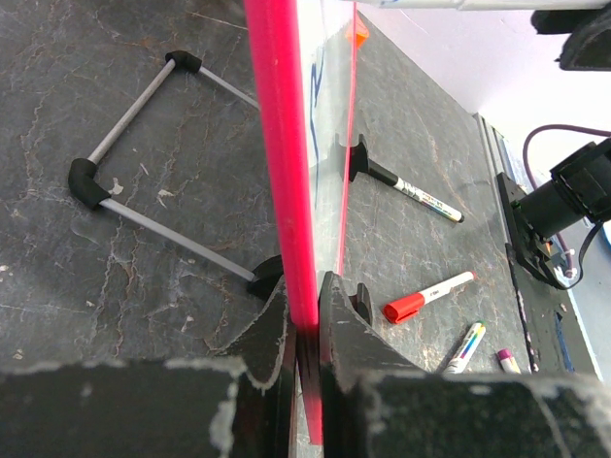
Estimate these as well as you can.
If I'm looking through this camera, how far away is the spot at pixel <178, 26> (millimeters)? 320 mm.
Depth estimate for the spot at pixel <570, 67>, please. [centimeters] 11.5 cm.
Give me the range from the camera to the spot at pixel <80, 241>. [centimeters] 18.5 cm.
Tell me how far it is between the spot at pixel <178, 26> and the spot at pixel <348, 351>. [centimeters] 31.6 cm.
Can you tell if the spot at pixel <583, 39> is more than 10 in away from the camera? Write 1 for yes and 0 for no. 0
